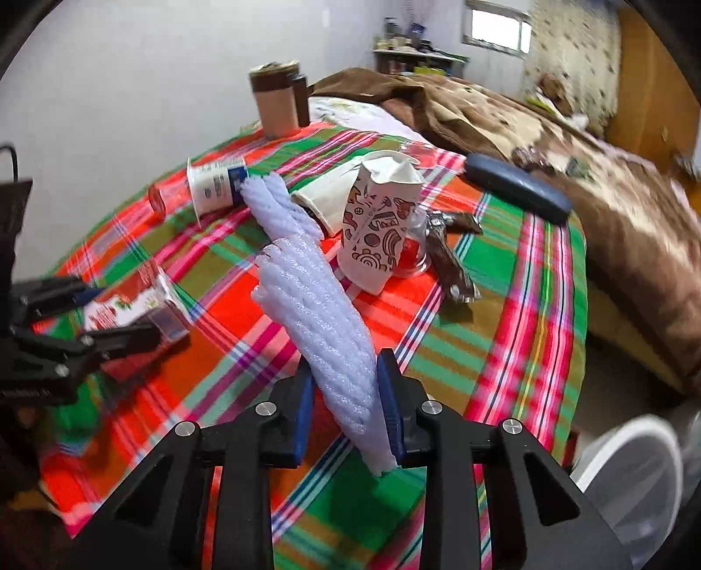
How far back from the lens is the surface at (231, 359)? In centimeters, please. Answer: About 15.5 cm.
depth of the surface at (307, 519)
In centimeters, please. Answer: About 9.6 cm.
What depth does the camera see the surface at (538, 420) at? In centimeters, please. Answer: About 11.7 cm.
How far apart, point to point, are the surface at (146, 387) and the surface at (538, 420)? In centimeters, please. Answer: About 25.3 cm.
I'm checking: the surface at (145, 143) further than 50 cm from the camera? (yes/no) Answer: Yes.
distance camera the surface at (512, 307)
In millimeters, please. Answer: About 169 mm.
